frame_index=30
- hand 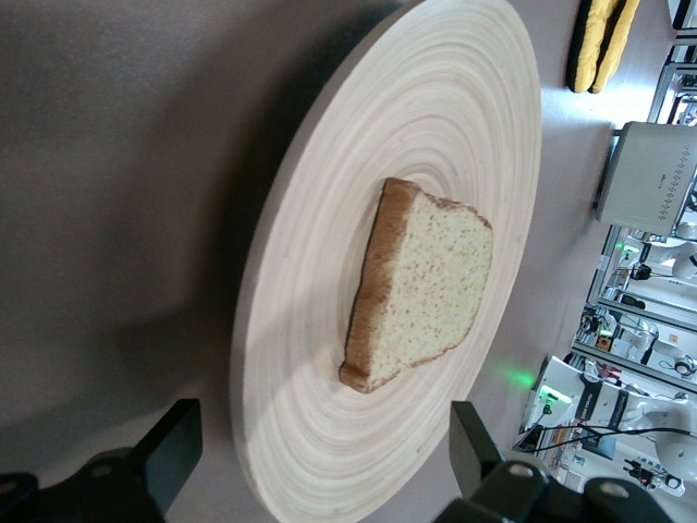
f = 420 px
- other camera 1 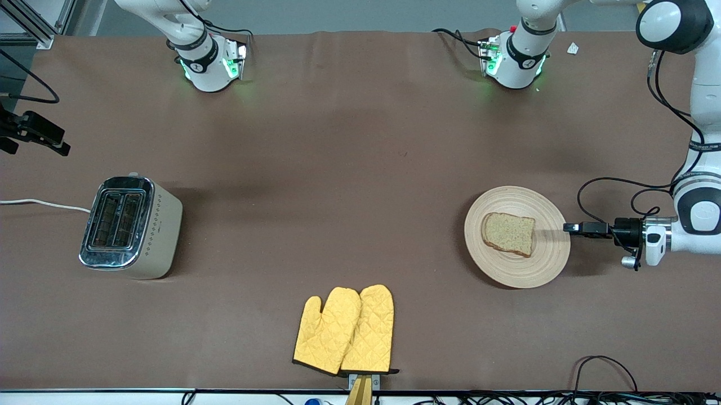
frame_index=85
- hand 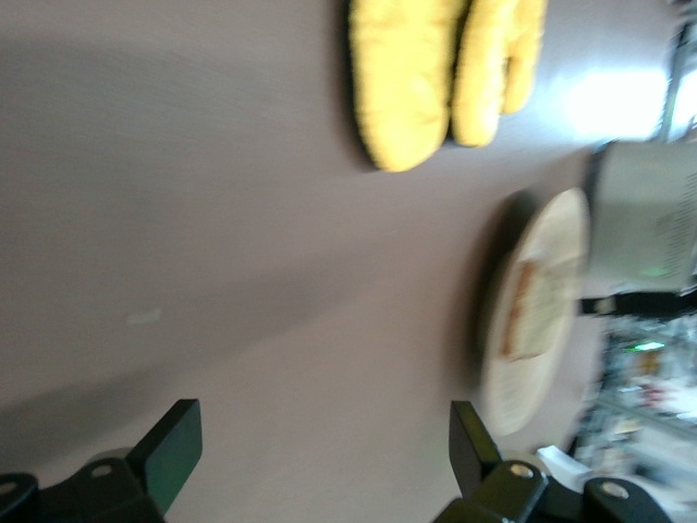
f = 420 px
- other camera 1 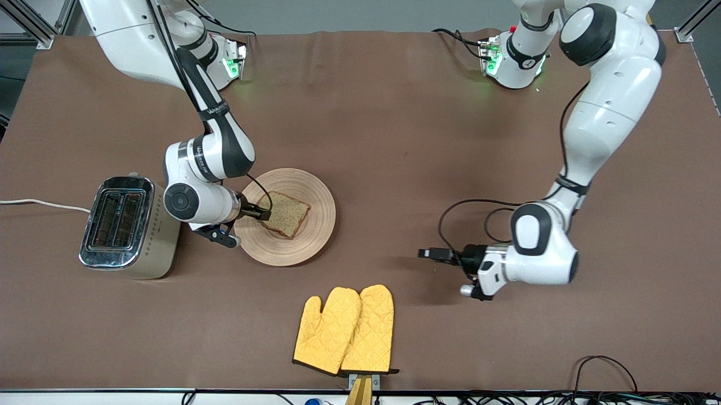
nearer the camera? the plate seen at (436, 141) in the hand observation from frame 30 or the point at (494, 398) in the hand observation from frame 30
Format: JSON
{"answer": "plate seen at (436, 141) in the hand observation from frame 30"}
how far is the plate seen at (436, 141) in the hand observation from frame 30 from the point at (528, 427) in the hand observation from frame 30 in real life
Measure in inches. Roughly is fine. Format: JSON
{"answer_in": 48}
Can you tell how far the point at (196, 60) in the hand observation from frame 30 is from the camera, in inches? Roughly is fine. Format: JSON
{"answer_in": 5}
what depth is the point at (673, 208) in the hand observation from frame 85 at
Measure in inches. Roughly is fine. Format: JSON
{"answer_in": 25}
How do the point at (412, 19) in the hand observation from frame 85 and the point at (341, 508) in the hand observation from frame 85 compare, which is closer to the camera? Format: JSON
{"answer": "point at (412, 19) in the hand observation from frame 85"}
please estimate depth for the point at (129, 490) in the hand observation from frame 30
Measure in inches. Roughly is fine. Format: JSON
{"answer_in": 4}
